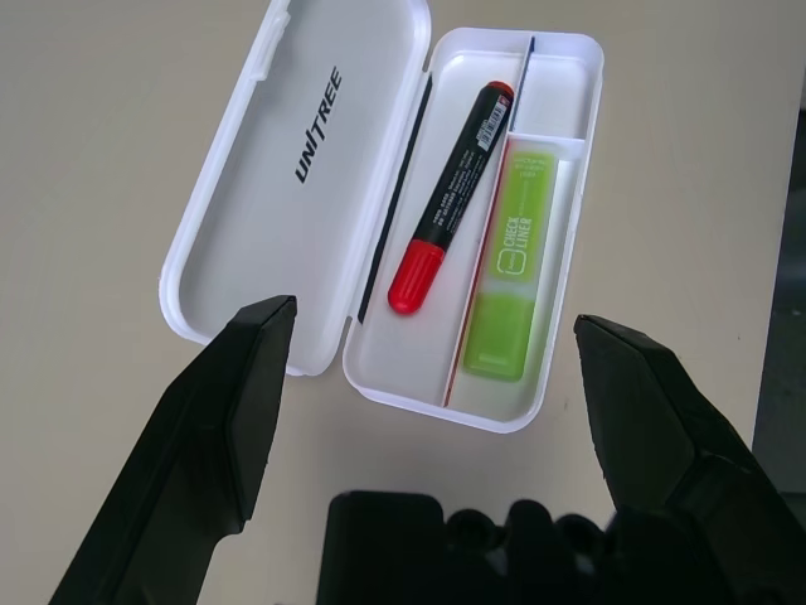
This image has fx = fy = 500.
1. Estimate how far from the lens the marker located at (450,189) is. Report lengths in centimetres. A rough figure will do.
23 centimetres
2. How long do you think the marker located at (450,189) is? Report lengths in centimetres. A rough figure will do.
13 centimetres
